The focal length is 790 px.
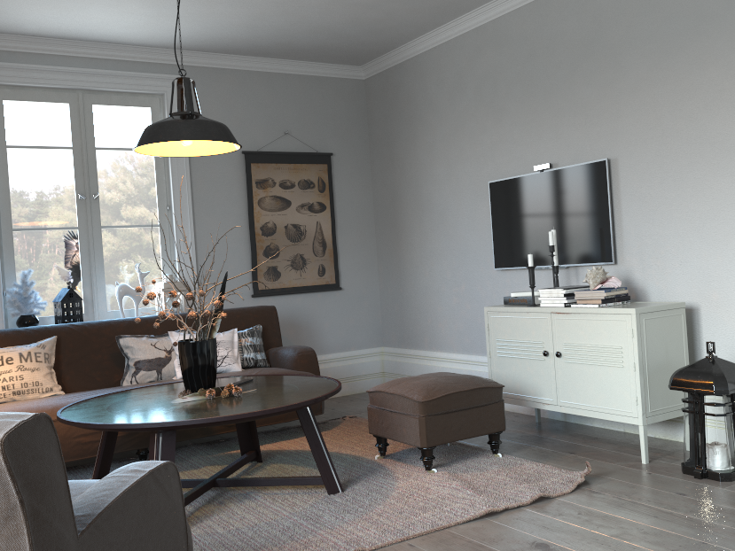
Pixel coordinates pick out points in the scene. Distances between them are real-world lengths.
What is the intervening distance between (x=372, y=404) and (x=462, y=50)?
275 cm

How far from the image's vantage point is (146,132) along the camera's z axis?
3618mm

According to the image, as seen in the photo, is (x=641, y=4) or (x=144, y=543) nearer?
(x=144, y=543)

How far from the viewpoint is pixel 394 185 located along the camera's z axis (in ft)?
21.1

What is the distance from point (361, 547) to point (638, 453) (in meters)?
1.78

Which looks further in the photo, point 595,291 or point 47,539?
point 595,291

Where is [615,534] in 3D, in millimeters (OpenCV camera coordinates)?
(912, 952, 2861)

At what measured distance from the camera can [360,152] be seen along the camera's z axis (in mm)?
6689

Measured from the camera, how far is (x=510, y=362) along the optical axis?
455cm

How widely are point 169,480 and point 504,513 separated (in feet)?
5.08

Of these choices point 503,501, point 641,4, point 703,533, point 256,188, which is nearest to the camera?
point 703,533

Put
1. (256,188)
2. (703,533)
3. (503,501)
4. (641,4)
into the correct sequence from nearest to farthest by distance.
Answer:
(703,533), (503,501), (641,4), (256,188)

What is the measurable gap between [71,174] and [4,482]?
4363mm

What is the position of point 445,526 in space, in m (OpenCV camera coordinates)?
(0.31, 0.98, 3.08)

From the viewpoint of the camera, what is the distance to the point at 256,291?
614 cm

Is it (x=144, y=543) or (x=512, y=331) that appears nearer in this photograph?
(x=144, y=543)

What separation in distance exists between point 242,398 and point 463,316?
8.23 ft

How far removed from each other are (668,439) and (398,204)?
2.99 metres

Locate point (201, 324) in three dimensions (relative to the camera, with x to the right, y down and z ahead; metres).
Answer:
(-0.78, 0.23, 3.76)

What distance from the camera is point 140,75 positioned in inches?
225

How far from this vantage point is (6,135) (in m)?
5.35

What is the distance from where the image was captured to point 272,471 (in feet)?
13.6

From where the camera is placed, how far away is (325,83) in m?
6.54
